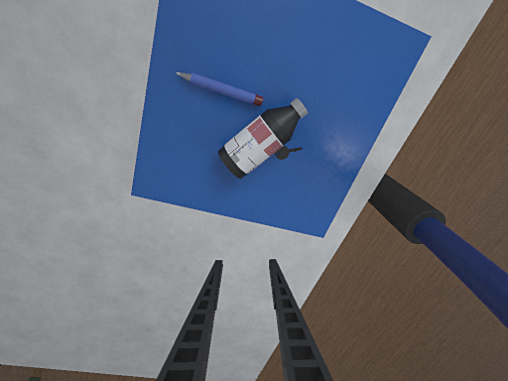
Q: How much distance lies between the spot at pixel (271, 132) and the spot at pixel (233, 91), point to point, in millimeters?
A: 88 millimetres.
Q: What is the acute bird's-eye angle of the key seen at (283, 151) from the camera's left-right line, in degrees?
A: 28 deg.
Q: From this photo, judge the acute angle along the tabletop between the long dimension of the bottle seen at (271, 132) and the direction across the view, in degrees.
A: 39 deg.
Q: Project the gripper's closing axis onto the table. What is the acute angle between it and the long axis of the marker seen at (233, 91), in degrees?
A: 18 deg.
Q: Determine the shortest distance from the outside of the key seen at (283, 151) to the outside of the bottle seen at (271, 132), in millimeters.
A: 18 millimetres.
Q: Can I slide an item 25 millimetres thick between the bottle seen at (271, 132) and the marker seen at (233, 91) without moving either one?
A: No.
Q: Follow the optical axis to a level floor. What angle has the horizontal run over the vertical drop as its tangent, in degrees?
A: 27 deg.
